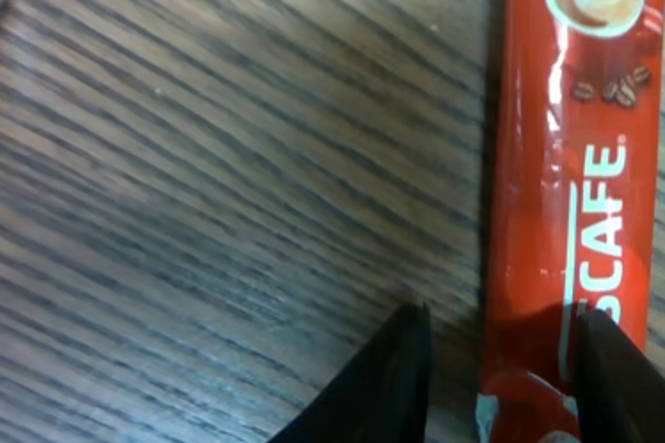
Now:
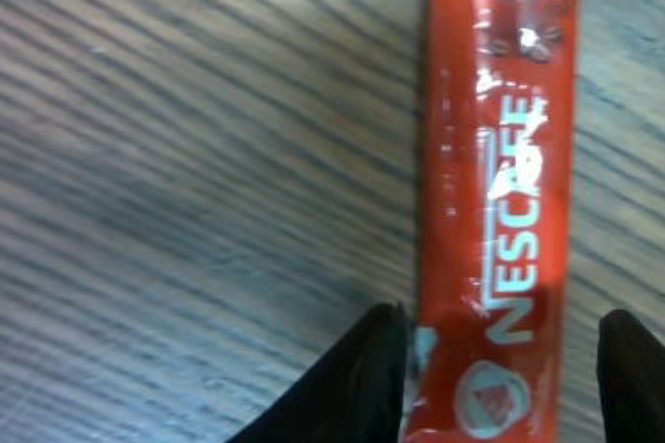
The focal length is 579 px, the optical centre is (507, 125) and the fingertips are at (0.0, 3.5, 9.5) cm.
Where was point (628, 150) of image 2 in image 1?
out of view
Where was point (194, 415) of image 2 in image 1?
out of view
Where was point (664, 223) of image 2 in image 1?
out of view
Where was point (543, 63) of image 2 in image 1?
[629, 108]
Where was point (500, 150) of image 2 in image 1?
[582, 205]
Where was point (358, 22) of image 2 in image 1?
[434, 60]
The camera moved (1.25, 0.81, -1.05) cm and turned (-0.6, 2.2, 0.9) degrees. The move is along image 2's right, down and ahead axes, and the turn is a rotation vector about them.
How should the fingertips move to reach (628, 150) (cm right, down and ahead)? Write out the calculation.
In image 1: out of view, so can't triangulate
Depth ~ 12.3 cm
Right of the camera = (x - centre x) * depth / focal length = (628 - 507) * 12.3 / 579 = 2.6 cm
Down from the camera = (y - centre y) * depth / focal length = (150 - 125) * 12.3 / 579 = 0.5 cm
Offset = (right, down, depth) - fingertips = (2.6, 0.5, 12.3) - (0.0, 3.5, 9.5) = (2.6, -3.0, 2.8) cm
Between the fingers? no
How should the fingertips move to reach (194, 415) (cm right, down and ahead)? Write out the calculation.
In image 1: out of view, so can't triangulate
Depth ~ 11.0 cm
Right of the camera = (x - centre x) * depth / focal length = (194 - 507) * 11.0 / 579 = -5.9 cm
Down from the camera = (y - centre y) * depth / focal length = (415 - 125) * 11.0 / 579 = 5.5 cm
Offset = (right, down, depth) - fingertips = (-5.9, 5.5, 11.0) - (0.0, 3.5, 9.5) = (-5.9, 2.0, 1.5) cm
Between the fingers? no
